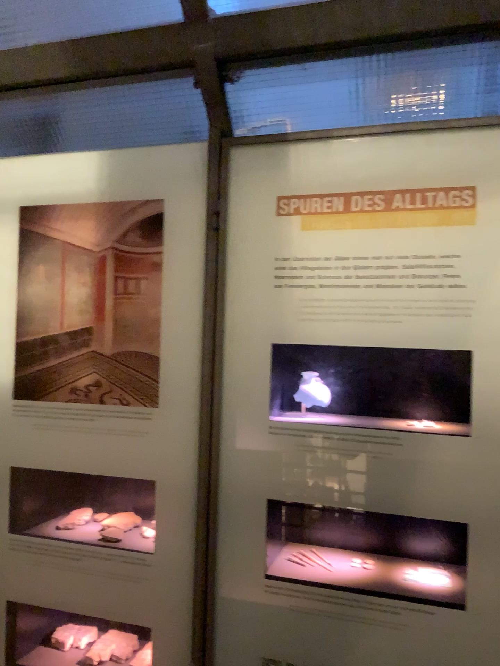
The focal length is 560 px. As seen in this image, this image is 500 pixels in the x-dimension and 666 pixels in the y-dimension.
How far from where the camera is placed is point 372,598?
102cm

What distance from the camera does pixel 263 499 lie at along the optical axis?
3.54ft

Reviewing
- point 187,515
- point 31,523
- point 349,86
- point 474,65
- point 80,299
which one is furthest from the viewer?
point 31,523

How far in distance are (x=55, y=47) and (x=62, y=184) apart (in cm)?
28

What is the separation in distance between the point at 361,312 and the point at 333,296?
61 mm

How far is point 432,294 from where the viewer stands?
1.00 meters

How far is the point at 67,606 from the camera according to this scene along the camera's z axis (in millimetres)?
1211

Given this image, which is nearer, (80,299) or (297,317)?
(297,317)

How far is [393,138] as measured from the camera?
3.39 feet

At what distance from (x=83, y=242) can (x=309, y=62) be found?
1.97 feet

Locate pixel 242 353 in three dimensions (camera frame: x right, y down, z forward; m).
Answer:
(-0.01, 0.06, 1.10)

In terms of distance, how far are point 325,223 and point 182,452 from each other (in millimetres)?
543

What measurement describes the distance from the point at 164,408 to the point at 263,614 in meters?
0.44

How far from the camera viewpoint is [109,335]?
1.20 m

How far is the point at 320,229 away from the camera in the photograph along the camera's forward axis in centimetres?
107

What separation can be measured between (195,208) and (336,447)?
56cm

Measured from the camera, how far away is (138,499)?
54.9 inches

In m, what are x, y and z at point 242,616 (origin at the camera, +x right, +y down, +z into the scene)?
(-0.01, 0.57, 1.08)

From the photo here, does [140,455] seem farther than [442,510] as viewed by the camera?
Yes

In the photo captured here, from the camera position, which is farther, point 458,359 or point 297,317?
point 297,317

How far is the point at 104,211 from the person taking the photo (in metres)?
1.22

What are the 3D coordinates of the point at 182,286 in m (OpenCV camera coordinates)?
(-0.14, -0.08, 1.15)

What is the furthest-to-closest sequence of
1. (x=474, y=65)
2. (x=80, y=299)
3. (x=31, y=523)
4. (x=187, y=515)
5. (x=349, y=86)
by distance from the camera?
(x=31, y=523), (x=80, y=299), (x=187, y=515), (x=349, y=86), (x=474, y=65)
